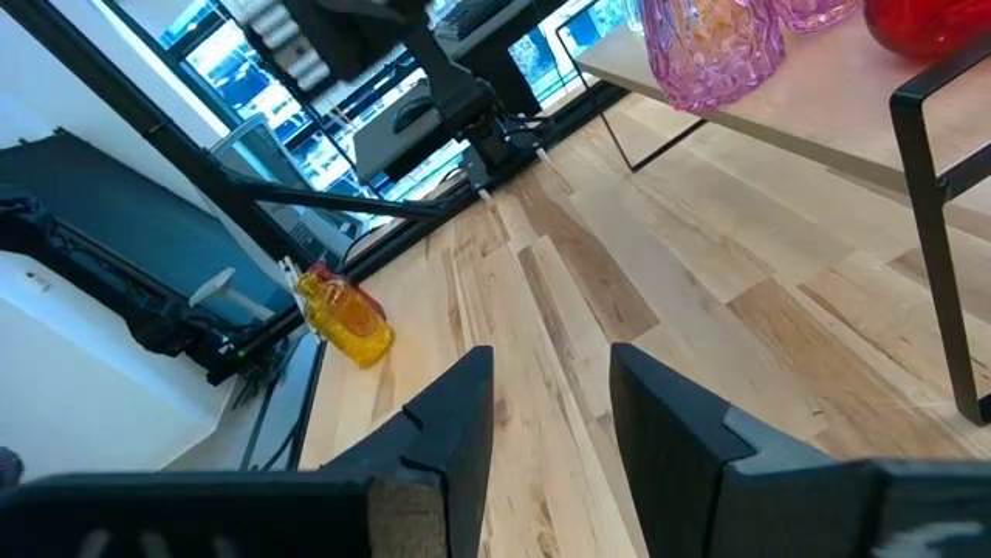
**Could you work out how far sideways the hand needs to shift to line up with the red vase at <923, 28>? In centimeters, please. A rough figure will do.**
Right 15 centimeters.

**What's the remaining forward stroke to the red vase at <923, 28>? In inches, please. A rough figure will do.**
Around 5 inches.

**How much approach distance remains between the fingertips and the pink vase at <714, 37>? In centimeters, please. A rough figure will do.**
Around 20 centimeters.

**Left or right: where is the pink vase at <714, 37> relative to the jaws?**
Right.

